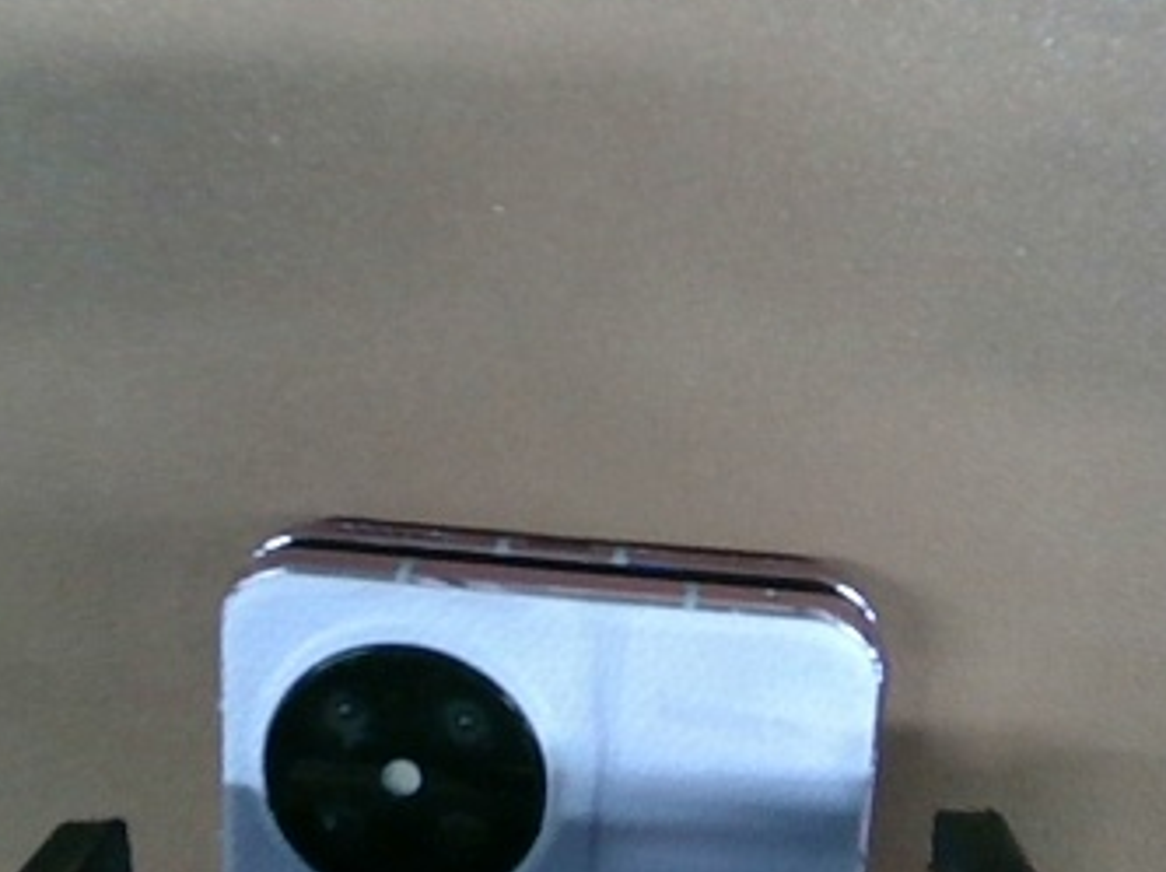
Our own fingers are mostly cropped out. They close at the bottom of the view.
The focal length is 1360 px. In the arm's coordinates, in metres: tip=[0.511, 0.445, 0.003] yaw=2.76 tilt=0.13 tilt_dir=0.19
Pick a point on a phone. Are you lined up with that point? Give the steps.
Phone: pixel (551, 779)
Spot straight below the gripper: (535, 838)
Error right in the image ~ 0.004 m
Error up in the image ~ 0.016 m
Image right, in the arm's axes = (cos(yaw), sin(yaw)) = (cos(2.76), sin(2.76)) = (-0.928, 0.372)
Image up, in the arm's axes = (-sin(yaw), cos(yaw)) = (-0.372, -0.928)
Move = error right * image right + error up * image up = 0.004 * (-0.928, 0.372) + 0.016 * (-0.372, -0.928) = (-0.010, -0.013) m
New position = tip + move = (0.511, 0.445) + (-0.010, -0.013) = (0.501, 0.432) m
Length of the move = sqrt((-0.010)**2 + (-0.013)**2) = 0.016 m
Lined up (within 0.02 m)? 0.016 < 0.02, so yes
